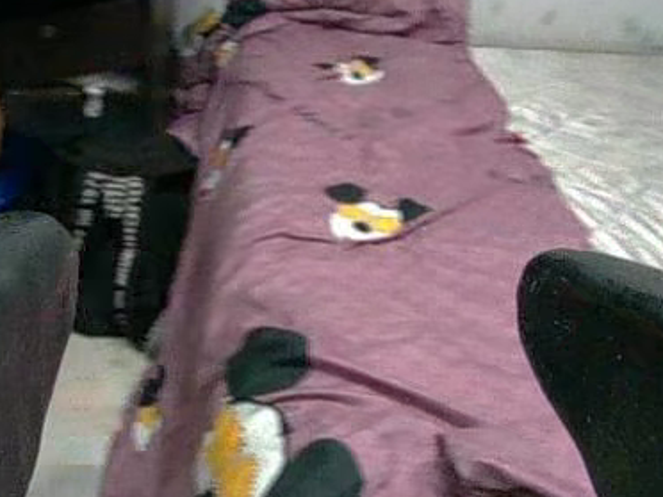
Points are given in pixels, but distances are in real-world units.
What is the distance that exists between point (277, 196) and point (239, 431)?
1.144ft

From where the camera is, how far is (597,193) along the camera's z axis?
1016mm

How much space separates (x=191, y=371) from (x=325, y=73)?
0.63 metres

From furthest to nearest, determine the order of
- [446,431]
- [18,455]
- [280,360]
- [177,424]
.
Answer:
[177,424] > [280,360] > [446,431] > [18,455]

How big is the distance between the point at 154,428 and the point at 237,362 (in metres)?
0.41

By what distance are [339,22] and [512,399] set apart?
959 mm

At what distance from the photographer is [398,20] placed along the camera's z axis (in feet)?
4.59

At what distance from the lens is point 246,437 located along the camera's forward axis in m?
0.61

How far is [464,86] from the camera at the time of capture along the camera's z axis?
4.046 ft

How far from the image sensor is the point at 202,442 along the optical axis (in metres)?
0.70

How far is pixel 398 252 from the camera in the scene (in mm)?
815

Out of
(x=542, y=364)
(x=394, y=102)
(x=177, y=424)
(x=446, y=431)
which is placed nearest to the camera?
(x=542, y=364)

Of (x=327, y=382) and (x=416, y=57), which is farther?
(x=416, y=57)

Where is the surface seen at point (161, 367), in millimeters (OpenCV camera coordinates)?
(-255, 178, 1068)

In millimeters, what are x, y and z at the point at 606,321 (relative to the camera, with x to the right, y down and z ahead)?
(30, 8, 85)

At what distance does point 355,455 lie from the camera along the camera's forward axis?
1.799 feet

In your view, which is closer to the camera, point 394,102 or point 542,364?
point 542,364

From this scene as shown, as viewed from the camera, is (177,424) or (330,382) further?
(177,424)

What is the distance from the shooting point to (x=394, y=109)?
1132 mm

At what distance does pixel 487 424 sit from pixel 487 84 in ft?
2.64

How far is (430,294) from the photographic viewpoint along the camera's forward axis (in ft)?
2.45

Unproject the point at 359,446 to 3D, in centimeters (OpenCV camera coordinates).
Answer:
(1.9, 14.8, 55.4)

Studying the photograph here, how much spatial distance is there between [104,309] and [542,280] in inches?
46.84
